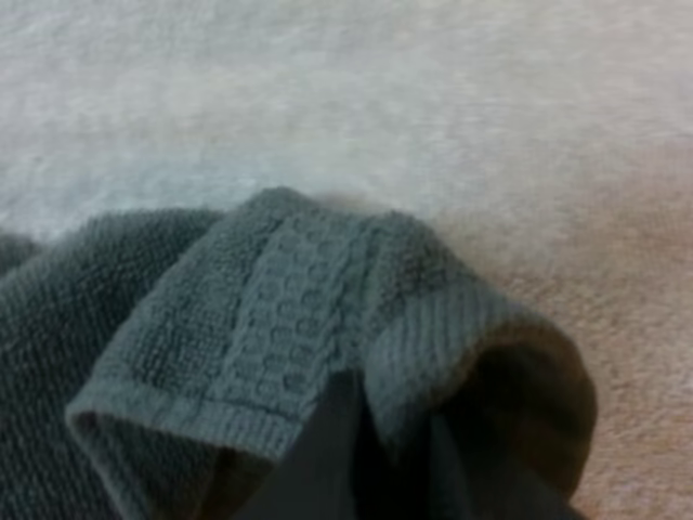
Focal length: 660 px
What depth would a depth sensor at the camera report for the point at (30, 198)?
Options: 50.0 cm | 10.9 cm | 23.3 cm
23.3 cm
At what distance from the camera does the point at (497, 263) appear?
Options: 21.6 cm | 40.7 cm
21.6 cm
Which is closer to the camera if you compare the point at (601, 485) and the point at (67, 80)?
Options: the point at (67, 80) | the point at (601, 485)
the point at (601, 485)
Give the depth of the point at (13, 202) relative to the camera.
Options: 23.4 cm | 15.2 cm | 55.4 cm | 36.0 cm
23.4 cm
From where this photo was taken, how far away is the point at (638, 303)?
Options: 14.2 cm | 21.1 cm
21.1 cm
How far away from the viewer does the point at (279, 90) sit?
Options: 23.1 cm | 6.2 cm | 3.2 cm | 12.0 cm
23.1 cm
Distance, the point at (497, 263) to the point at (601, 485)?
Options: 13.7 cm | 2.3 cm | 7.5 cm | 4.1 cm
7.5 cm
